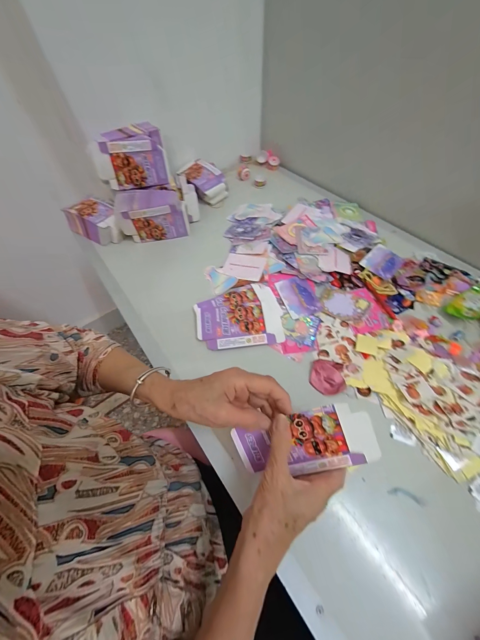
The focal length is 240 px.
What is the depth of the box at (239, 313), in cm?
44.0
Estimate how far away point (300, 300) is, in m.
0.461
